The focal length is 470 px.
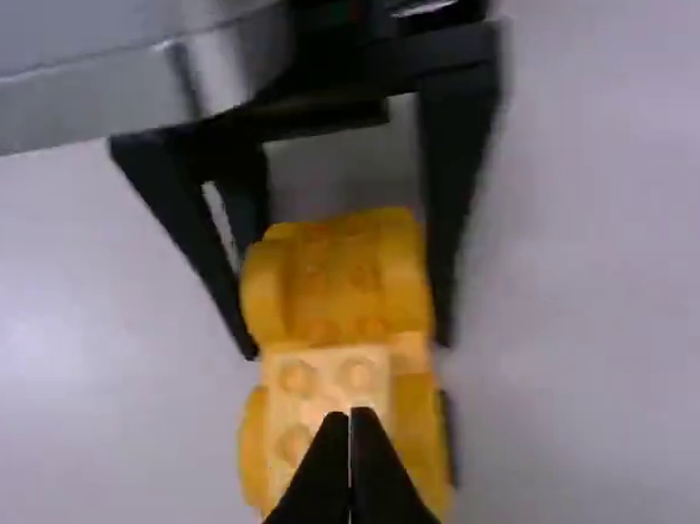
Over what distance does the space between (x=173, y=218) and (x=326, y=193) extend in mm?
69

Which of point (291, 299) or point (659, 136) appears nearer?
point (291, 299)

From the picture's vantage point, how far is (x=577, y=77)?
179 millimetres

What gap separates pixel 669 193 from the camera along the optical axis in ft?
0.515

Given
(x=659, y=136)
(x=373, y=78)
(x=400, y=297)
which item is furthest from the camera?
(x=659, y=136)

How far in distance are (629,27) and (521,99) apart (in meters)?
0.052

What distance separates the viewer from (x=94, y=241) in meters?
0.202

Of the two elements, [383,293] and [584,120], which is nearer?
[383,293]

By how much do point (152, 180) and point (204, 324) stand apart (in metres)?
0.069

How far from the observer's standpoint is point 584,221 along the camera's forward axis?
0.160 m

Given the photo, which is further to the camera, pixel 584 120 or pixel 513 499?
pixel 584 120

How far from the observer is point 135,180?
0.127m

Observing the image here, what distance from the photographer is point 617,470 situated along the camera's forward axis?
0.133 meters

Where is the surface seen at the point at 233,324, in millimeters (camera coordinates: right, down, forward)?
(-38, 21, 152)

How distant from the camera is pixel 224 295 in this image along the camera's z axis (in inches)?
5.75

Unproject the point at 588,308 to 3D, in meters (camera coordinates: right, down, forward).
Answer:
(0.077, 0.015, 0.150)

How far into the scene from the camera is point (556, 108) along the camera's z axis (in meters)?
0.177

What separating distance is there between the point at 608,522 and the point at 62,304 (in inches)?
8.38

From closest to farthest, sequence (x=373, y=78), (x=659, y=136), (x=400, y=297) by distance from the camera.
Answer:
(x=373, y=78) → (x=400, y=297) → (x=659, y=136)

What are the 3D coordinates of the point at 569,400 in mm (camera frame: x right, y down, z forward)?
(68, 43, 142)

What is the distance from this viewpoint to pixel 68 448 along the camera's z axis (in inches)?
6.77

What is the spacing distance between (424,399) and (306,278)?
0.163ft

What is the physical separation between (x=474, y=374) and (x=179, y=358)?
0.353ft
